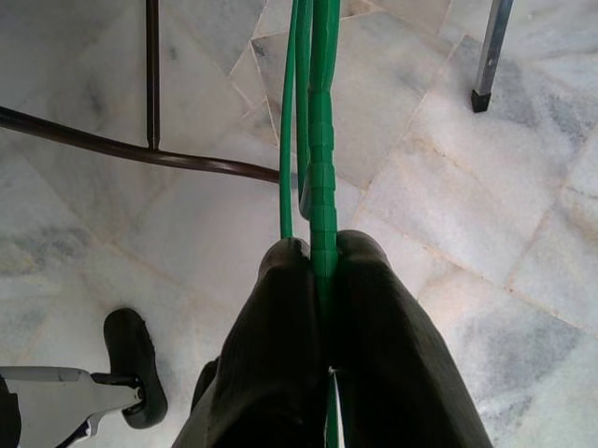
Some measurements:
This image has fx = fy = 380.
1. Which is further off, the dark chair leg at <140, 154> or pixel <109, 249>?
pixel <109, 249>
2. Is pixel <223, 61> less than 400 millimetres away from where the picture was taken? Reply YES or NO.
NO
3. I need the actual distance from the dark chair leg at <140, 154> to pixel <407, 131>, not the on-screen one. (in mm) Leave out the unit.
423
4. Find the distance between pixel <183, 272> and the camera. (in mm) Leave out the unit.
638
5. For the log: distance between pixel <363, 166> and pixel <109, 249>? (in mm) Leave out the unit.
463
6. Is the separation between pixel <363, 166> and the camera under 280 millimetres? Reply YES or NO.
NO
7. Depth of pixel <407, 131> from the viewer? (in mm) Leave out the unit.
641
